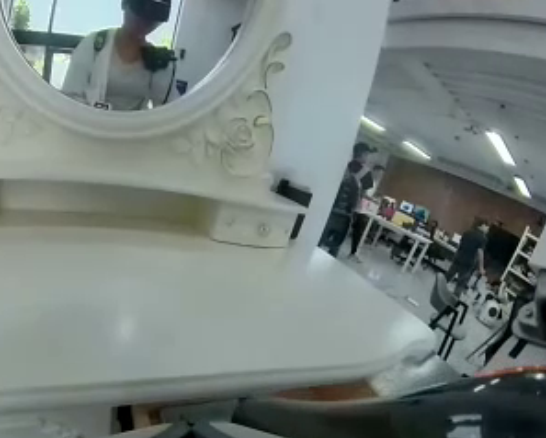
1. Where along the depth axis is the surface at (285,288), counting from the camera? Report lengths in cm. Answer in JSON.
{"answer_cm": 39.7}
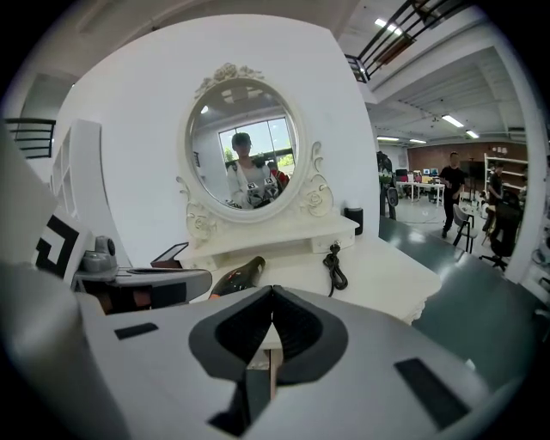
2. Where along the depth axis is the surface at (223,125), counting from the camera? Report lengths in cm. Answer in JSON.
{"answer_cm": 45.7}
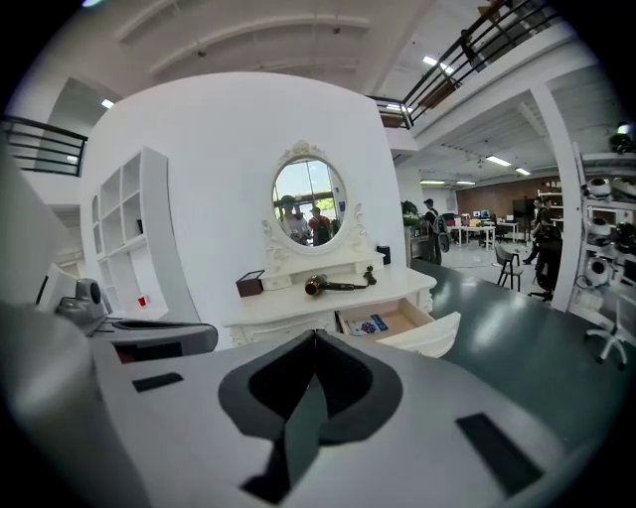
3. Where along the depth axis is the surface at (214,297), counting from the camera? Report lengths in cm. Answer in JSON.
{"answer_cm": 97.4}
